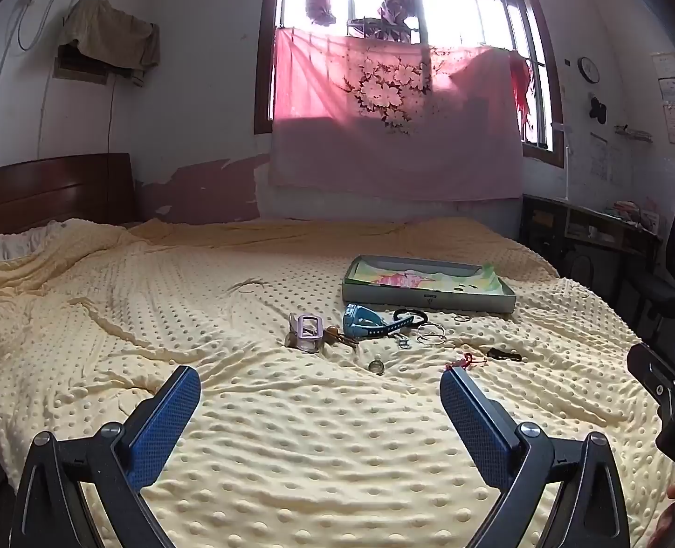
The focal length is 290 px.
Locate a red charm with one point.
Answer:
(465, 361)

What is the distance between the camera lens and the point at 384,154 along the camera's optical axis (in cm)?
132.8

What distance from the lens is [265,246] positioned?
111.8cm

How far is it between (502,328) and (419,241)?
76.1 cm

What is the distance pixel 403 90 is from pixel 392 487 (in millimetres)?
1558

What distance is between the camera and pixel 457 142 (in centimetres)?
126.3

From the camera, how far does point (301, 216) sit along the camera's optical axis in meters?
1.474

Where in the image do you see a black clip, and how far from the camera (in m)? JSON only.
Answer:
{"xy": [504, 355], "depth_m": 0.356}

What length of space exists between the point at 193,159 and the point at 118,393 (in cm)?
154.2

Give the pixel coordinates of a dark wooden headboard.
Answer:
(40,194)

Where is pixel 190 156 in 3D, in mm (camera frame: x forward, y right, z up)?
(1403, -832, 689)

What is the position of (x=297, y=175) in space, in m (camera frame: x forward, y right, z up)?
(1.391, -0.200, 0.502)

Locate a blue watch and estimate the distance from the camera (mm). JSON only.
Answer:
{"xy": [361, 324], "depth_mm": 450}

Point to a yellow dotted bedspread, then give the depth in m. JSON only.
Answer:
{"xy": [278, 453], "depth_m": 0.204}

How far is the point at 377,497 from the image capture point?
16.0 centimetres

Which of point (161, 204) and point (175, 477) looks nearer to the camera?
point (175, 477)

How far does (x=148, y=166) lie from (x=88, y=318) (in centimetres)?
144.2

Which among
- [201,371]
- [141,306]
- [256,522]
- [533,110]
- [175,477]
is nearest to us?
[256,522]

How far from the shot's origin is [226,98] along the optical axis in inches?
50.57

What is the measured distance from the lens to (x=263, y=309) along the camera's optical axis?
48.8 centimetres

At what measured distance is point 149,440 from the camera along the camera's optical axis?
6.2cm

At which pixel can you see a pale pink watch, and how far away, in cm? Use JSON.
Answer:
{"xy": [306, 330], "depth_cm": 41.0}

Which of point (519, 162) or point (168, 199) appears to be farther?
point (168, 199)
